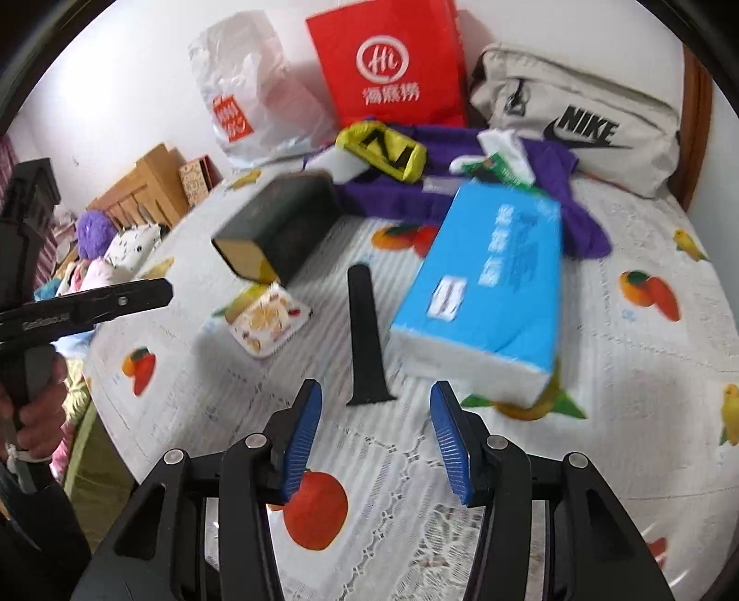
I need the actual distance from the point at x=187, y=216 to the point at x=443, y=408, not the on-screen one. My estimate is 57.9 centimeters.
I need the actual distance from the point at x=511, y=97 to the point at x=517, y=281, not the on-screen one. My estimate is 35.0 centimeters.
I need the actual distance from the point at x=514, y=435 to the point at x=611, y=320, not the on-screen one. My estimate is 12.9 centimeters.
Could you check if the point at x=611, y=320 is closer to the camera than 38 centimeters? yes
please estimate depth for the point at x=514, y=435 14.6 centimeters.
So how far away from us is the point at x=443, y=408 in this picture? Around 9.8 centimeters.
